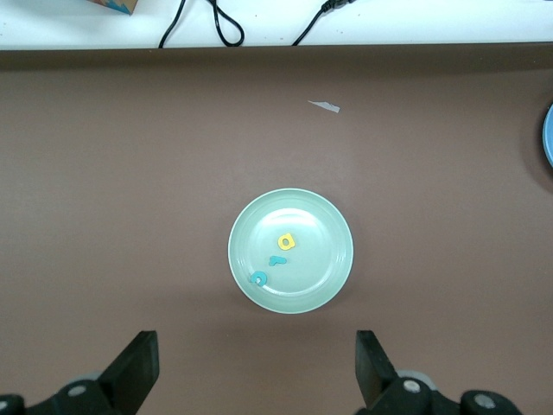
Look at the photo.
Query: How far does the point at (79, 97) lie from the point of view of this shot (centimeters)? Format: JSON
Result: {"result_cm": 56.9}
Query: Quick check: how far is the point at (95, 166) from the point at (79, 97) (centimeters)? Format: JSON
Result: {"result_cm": 12.4}
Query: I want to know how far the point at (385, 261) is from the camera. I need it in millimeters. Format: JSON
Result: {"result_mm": 551}
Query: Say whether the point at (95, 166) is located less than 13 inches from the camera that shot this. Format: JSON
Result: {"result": false}
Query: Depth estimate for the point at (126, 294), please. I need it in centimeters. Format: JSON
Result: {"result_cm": 55.0}
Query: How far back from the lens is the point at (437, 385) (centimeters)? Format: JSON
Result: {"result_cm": 53.9}
